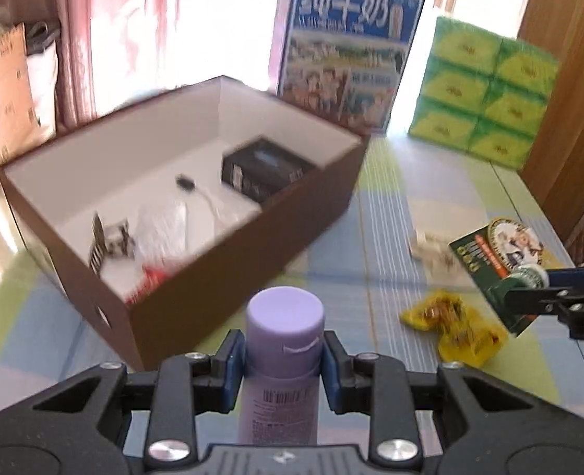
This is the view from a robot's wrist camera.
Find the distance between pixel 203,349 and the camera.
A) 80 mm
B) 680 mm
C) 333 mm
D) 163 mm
C) 333 mm
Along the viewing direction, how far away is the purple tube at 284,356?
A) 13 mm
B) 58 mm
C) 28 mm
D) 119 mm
D) 119 mm
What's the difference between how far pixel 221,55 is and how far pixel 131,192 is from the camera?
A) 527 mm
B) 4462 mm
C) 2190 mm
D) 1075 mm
D) 1075 mm
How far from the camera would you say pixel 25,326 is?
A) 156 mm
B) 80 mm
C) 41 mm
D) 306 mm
D) 306 mm
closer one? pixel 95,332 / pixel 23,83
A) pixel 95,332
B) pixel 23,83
A) pixel 95,332
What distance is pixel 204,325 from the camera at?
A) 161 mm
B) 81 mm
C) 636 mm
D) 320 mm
D) 320 mm
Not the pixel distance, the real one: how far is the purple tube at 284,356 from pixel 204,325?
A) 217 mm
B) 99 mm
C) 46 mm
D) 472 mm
A) 217 mm
